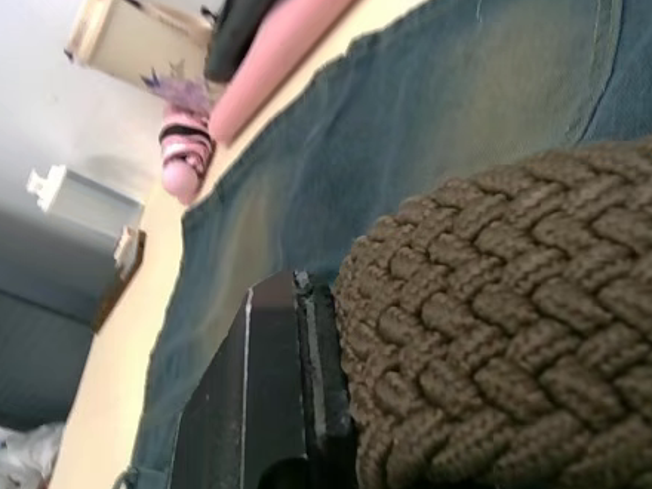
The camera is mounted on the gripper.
How far back from the lens is the point at 597,17?
(A) 22.6 centimeters
(B) 12.1 centimeters
(C) 6.5 centimeters
(D) 42.3 centimeters
(A) 22.6 centimeters

Estimate the camera's range to the point at 225,274.
(A) 166.9 centimeters
(B) 91.6 centimeters
(C) 50.3 centimeters
(C) 50.3 centimeters

Roughly how far is the point at 212,91 from the point at 393,82 in the actual scene?
(A) 38.8 centimeters
(B) 130.1 centimeters
(C) 71.1 centimeters
(D) 238.4 centimeters
(A) 38.8 centimeters

So how far away from us is the point at 365,460 in this picture?
(A) 12.1 centimeters
(B) 25.7 centimeters
(C) 5.7 centimeters
(D) 2.7 centimeters
(C) 5.7 centimeters

farther from camera: the point at 212,91 than the point at 393,82?
(A) Yes
(B) No
(A) Yes

